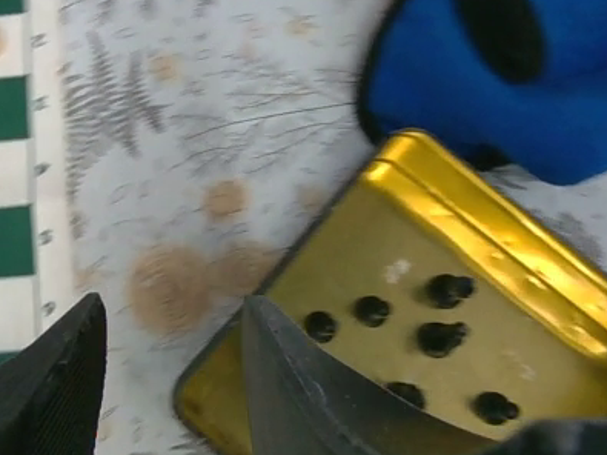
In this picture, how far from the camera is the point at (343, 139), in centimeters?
~36.6 cm
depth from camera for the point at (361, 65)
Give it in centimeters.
~37.7 cm
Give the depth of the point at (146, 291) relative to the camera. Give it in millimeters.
~332 mm
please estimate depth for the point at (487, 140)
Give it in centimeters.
~31.3 cm
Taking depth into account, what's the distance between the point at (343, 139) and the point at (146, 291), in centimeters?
~13.2 cm
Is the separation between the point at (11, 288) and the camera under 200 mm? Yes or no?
No
